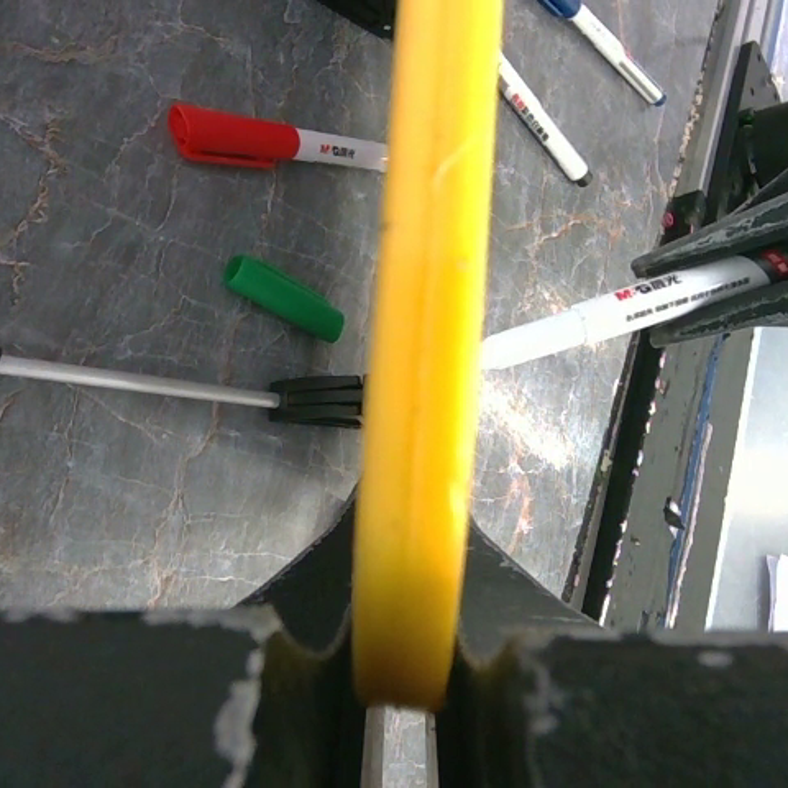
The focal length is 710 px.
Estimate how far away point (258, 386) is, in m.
0.226
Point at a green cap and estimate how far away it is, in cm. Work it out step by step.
Position in the image: (256, 279)
Endpoints: (227, 264), (342, 328)
Apparent size = sqrt((342 - 227)^2 + (328 - 264)^2) = 132 px
True size ≈ 4.4 cm
Distance from the camera = focal length * true size / apparent size = 710 * 4.4 / 132 = 23.7 cm
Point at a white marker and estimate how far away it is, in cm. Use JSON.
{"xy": [517, 91], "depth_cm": 32.9}
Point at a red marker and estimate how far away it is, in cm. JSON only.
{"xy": [222, 138], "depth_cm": 21.1}
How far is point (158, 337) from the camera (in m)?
0.203
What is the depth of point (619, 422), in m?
0.396
